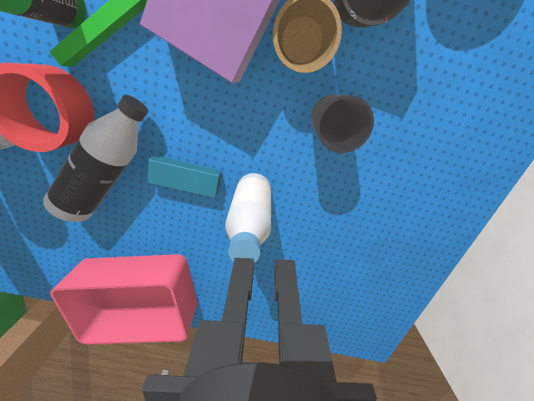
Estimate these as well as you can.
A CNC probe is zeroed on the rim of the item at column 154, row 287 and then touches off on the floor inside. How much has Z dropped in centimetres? 6.5 cm
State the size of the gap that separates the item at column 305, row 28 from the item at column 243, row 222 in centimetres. 13.7 cm
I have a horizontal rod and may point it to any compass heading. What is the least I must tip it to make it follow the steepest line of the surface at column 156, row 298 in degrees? 0 deg
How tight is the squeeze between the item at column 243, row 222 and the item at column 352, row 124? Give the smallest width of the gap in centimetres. 9.1 cm
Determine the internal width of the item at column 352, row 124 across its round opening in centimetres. 5.2 cm
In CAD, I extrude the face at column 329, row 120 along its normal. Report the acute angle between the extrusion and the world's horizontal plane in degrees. 90 deg
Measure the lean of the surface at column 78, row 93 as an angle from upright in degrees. 0 deg
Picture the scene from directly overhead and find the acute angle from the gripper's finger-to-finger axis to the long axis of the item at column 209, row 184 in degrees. 12 deg
